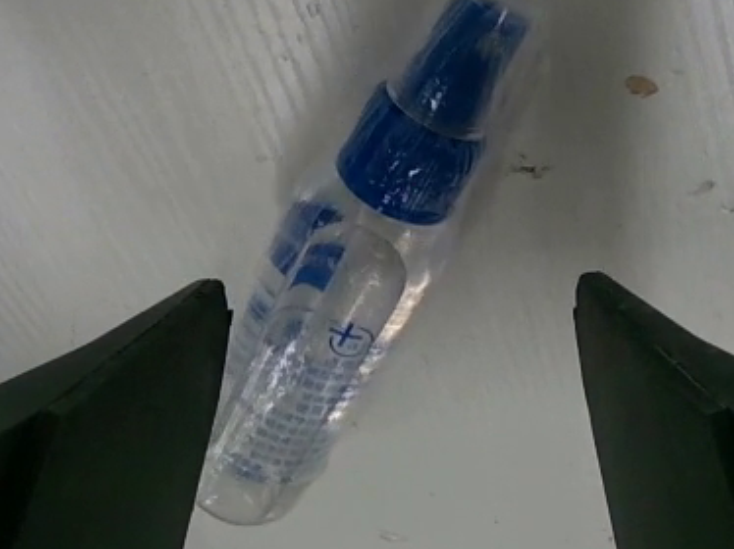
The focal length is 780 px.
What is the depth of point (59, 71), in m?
0.161
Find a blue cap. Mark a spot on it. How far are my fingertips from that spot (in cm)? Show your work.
Where the fingertips would meet: pixel (400, 292), depth ~ 14.9 cm
Blue cap: pixel (409, 157), depth ~ 12.9 cm
Forward = object depth - fingertip depth = 12.9 - 14.9 = -2.0 cm
Right of the fingertips ~ 0.2 cm
Down from the fingertips ~ -2.5 cm
Total distance = sqrt(forward**2 + right**2 + down**2) = sqrt((-2.0)**2 + 0.2**2 + (-2.5)**2) = 3.2 cm
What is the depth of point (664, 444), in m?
0.094
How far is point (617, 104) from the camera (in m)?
0.145
